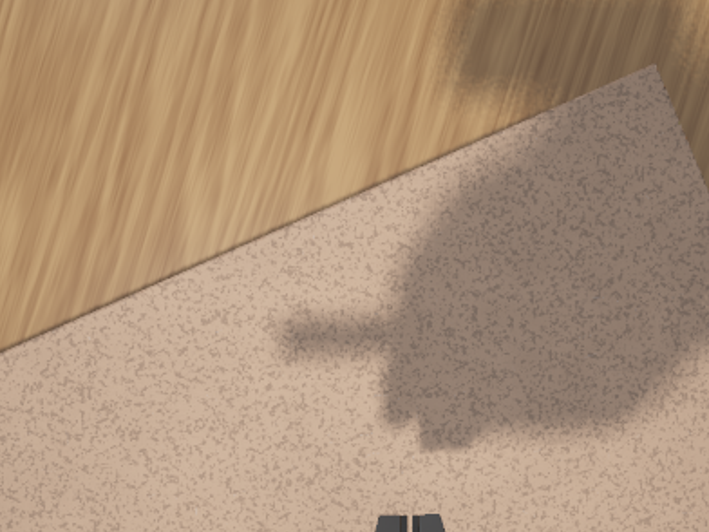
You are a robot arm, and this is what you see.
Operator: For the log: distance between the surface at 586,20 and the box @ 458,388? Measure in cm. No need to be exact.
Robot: 13 centimetres
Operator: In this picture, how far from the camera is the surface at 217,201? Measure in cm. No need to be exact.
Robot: 20 centimetres
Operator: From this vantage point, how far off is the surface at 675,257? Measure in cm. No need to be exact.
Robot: 17 centimetres
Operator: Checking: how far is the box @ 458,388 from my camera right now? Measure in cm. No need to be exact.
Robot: 17 centimetres
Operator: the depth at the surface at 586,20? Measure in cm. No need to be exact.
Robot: 20 centimetres
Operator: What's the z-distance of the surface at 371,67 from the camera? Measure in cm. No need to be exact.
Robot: 20 centimetres
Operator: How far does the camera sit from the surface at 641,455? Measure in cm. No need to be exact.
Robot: 17 centimetres
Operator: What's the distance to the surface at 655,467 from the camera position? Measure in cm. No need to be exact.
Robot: 17 centimetres
